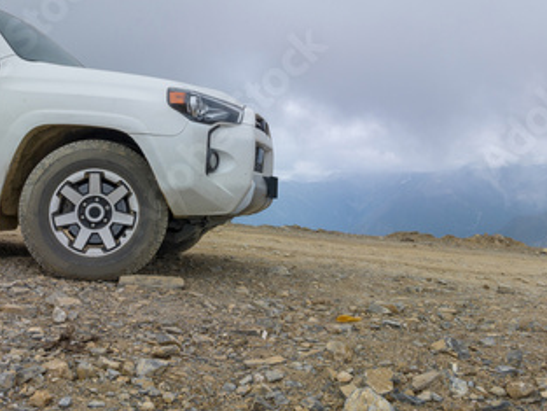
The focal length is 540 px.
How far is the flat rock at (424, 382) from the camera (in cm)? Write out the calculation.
Opposite edges: (411, 385), (440, 375)
Physical size: about 13.9 cm
Size in the image = sqrt((440 - 411)^2 + (385 - 375)^2) = 31 px
Depth = focal length * physical size / size in the image = 540 * 13.9 / 31 = 242.1 cm
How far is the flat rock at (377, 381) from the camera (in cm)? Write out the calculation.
Opposite edges: (364, 381), (393, 381)
Physical size: about 12.8 cm
Size in the image = 393 - 364 = 29 px
Depth = focal length * physical size / size in the image = 540 * 12.8 / 29 = 238.3 cm
